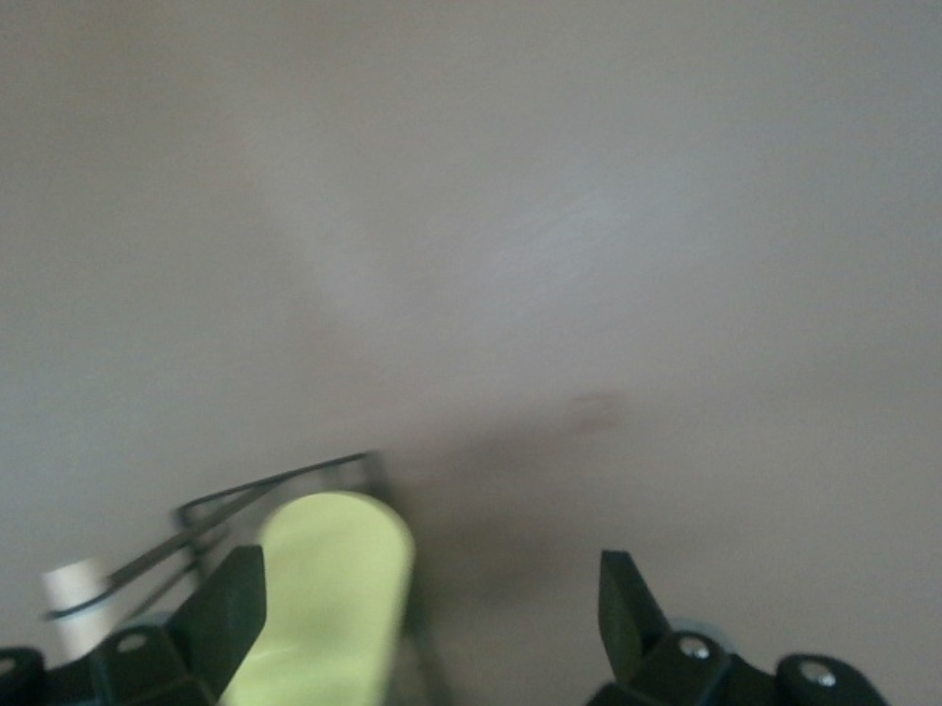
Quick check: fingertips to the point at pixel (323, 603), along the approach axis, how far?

4.1 cm

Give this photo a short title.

Gripper near a wire rack

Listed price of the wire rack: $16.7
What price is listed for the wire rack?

The wire rack is listed at $16.7.

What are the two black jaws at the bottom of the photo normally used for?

Gripping and picking up objects

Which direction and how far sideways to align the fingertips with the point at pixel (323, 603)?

Left: 4.4 cm

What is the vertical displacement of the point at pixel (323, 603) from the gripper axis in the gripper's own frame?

Down: 3.6 cm

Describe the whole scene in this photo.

A blurry view looks past two dark gripper fingers at a plain, greyish surface. At the lower left there is a pale yellow-green object with a rounded end, next to a dark wire frame and a white cylindrical object. The rest of the surface is mostly empty, with a soft shadow near the frame.

